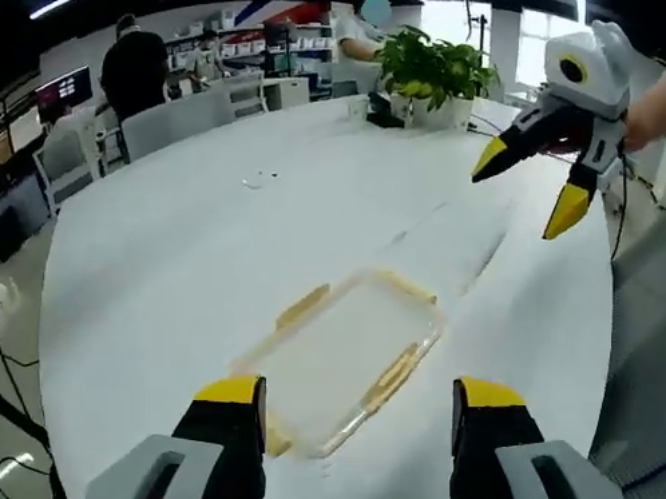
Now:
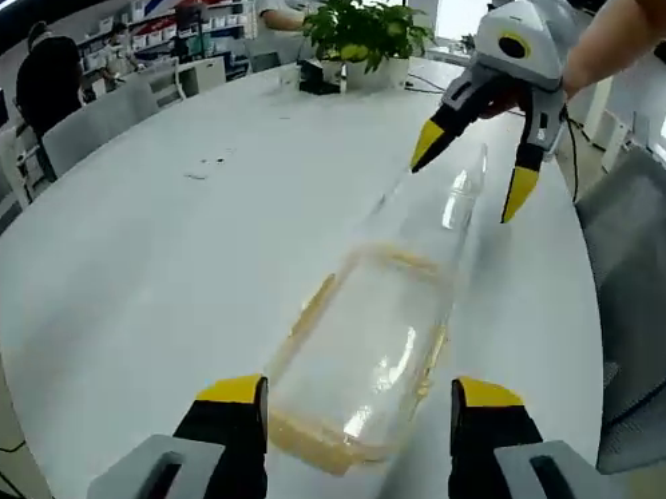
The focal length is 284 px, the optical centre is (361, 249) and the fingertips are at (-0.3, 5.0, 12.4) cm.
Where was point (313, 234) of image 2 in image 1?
[331, 252]
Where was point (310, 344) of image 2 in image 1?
[292, 342]
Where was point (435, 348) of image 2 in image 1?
[401, 372]
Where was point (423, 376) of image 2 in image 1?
[378, 394]
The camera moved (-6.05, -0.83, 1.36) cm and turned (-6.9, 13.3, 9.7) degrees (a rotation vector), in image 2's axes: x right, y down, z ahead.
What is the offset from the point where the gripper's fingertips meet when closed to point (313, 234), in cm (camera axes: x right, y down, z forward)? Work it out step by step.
Match in image 1: (331, 252)
Lens distortion: small
With the camera's turn undone = (331, 252) rotated by (6.9, -13.3, -9.7) degrees = (259, 228)
Shift in x = 259 − 313 = -54 px
Pixels from centre = 259 − 361 = -102 px
Depth = (focal length × move right − pixels from centre × move ahead) / shift = (284 × (-6.05) − (-102) × 1.36) / (-54) = (-1718.2 − (-138.72)) / (-54) = -1579.48 / (-54) = 29.2 cm
Right of the camera = (x − centre x) × depth / focal length = (313 − 361) × 29.2 / 284 = -4.9 cm
Down from the camera = (y − centre y) × depth / focal length = (234 − 249) × 29.2 / 284 = -1.5 cm
Offset = (right, down, depth) − fingertips = (-4.9, -1.5, 29.2) − (-0.3, 5.0, 12.4) = (-4.6, -6.5, 16.8) cm
If I closed now, would that point be between the fingertips? no
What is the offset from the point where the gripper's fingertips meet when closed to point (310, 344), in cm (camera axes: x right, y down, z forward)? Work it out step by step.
Match in image 1: (292, 342)
Lens distortion: small
With the camera's turn undone = (292, 342) rotated by (6.9, -13.3, -9.7) degrees = (236, 328)
Shift in x = 236 − 310 = -74 px
Pixels from centre = 236 − 361 = -125 px
Depth = (focal length × move right − pixels from centre × move ahead) / shift = (284 × (-6.05) − (-125) × 1.36) / (-74) = (-1718.2 − (-170)) / (-74) = -1548.2 / (-74) = 20.9 cm
Right of the camera ≈ -3.9 cm
Down from the camera ≈ 7.3 cm
Offset = (right, down, depth) − fingertips = (-3.9, 7.3, 20.9) − (-0.3, 5.0, 12.4) = (-3.6, 2.3, 8.5) cm
If I closed now, would that point be between the fingertips? no
